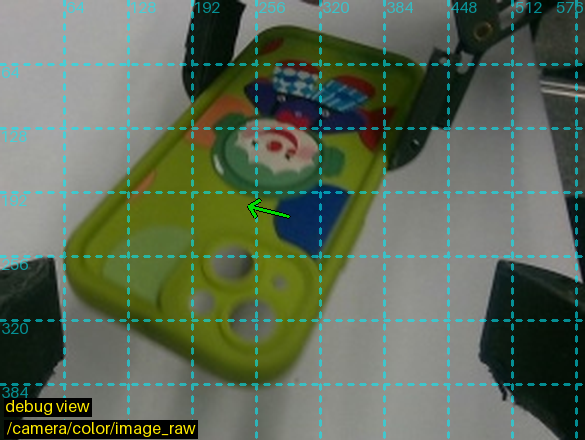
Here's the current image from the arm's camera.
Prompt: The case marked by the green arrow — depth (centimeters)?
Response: 14.2

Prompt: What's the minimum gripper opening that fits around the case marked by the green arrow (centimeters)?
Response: 7.5

